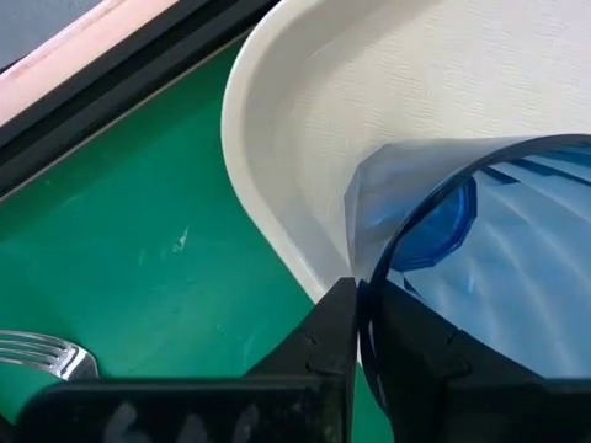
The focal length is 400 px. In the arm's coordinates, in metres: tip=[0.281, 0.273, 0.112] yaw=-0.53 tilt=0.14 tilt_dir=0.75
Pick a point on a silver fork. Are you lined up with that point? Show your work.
Silver fork: pixel (38, 351)
Where the gripper would land: (341, 220)
Error right in the image ≈ -0.173 m
Error up in the image ≈ -0.075 m
Image right, in the arm's axes = (cos(yaw), sin(yaw)) = (cos(-0.53), sin(-0.53)) = (0.863, -0.506)
Image up, in the arm's axes = (-sin(yaw), cos(yaw)) = (0.506, 0.863)
Move = error right × image right + error up × image up = -0.173 × (0.863, -0.506) + (-0.075) × (0.506, 0.863) = (-0.187, 0.023) m
Goal = tip + move = (0.281, 0.273) + (-0.187, 0.023) = (0.094, 0.296) m
Length of the move = √((-0.187)² + 0.023²) = 0.188 m
Lined up (within 0.02 m)? 0.188 ≥ 0.02, so no
